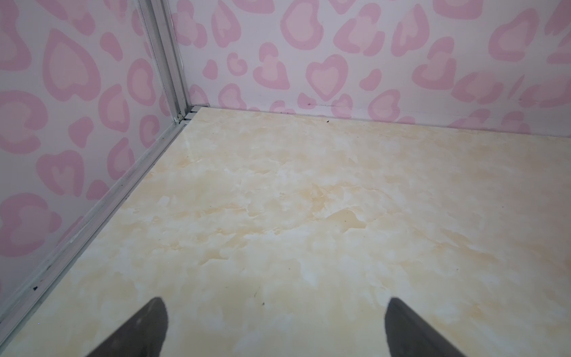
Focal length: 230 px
Prompt: The point at (541,60) and the point at (110,20): which one is nearer to the camera?
Response: The point at (110,20) is nearer.

Prompt: The point at (457,223) and the point at (143,335): which one is nearer to the camera?
Response: The point at (143,335) is nearer.

Prompt: The point at (173,78) and the point at (54,343): which one is nearer to the camera?
Response: The point at (54,343) is nearer.

Prompt: What's the length of the vector from the point at (110,20) to the point at (357,215)?
Response: Straight line: 41.3 centimetres.

Prompt: Estimate, in the real 3D scene, the distance from the point at (143,335) to the point at (173,78).
Response: I get 45.3 centimetres.

Prompt: i need the depth for the point at (357,215)
Response: Depth: 26.4 centimetres.

Prompt: What's the 3D distance the point at (54,343) to the point at (541,60)?
Response: 66.8 centimetres

